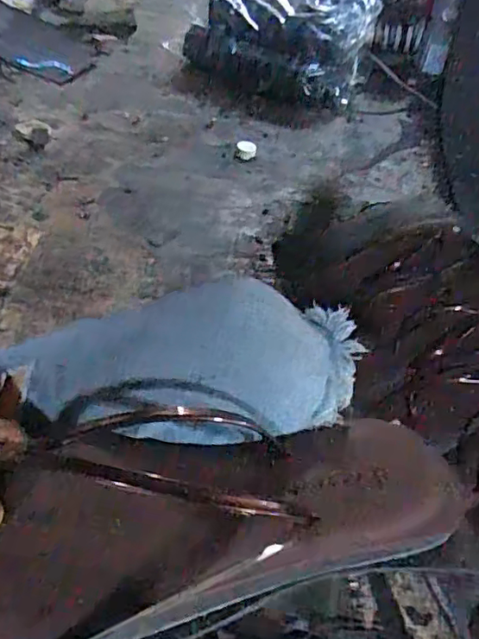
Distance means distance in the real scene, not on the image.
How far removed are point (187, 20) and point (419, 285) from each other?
0.957 m

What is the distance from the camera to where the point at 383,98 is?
132.7 cm

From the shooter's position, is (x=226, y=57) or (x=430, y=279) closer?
(x=430, y=279)

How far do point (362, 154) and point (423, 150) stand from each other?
0.454ft

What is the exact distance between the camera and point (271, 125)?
126.5 centimetres

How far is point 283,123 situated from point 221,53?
22.3cm

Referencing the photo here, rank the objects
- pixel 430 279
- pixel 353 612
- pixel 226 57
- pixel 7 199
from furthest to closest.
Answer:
1. pixel 226 57
2. pixel 7 199
3. pixel 430 279
4. pixel 353 612

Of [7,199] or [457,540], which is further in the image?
[7,199]

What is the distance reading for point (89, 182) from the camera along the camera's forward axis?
1034 millimetres

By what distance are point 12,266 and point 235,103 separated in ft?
2.308

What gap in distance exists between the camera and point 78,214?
980mm

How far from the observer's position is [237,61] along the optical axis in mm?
1325

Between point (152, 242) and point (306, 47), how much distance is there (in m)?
0.635

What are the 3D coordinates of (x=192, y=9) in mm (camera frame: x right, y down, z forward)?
(-114, -755, 1344)

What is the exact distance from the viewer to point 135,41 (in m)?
1.370

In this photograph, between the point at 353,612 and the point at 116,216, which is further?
the point at 116,216

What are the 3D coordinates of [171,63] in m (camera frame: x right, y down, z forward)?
(-0.167, -0.629, 1.356)

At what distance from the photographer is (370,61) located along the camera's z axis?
129.8 cm

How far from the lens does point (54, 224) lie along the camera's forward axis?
94.9 centimetres

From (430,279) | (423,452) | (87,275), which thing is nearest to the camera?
(423,452)

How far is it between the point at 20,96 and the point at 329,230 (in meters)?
0.771

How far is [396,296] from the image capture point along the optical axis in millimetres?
780

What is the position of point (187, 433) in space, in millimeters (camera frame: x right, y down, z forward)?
(-26, 56, 283)
